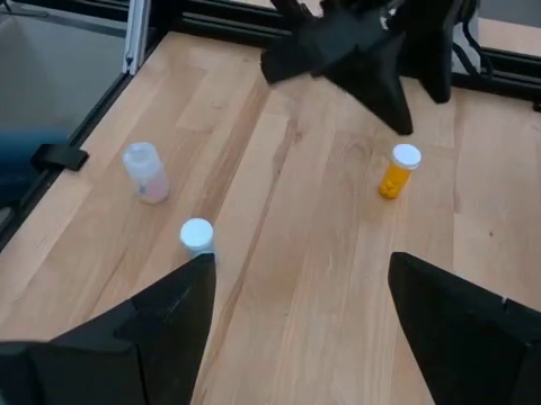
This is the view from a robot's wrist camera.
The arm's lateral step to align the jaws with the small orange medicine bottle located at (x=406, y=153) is 0.120 m to the right.
